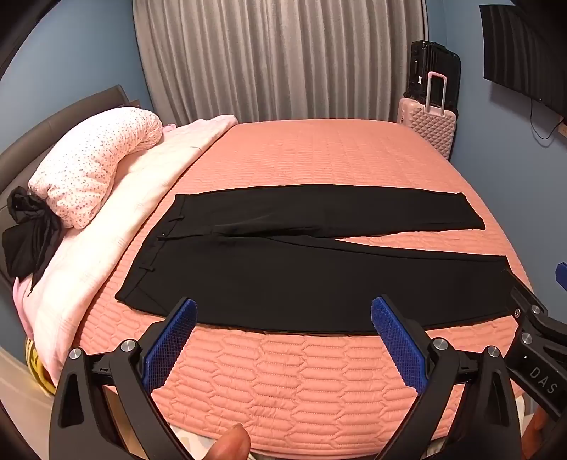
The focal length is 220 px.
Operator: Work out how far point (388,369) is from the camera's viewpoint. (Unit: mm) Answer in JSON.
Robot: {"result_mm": 271}
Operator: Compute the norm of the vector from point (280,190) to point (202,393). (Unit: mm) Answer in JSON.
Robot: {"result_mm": 537}
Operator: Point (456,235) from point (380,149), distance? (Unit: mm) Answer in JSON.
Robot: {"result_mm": 550}
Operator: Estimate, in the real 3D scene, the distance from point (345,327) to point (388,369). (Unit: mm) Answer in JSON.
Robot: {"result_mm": 104}
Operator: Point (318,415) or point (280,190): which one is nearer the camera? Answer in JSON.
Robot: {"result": "point (318,415)"}
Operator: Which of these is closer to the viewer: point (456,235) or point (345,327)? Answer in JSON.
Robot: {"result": "point (345,327)"}
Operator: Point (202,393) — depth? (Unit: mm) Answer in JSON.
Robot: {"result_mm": 269}
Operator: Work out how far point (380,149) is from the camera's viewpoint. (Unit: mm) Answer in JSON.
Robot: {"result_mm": 843}
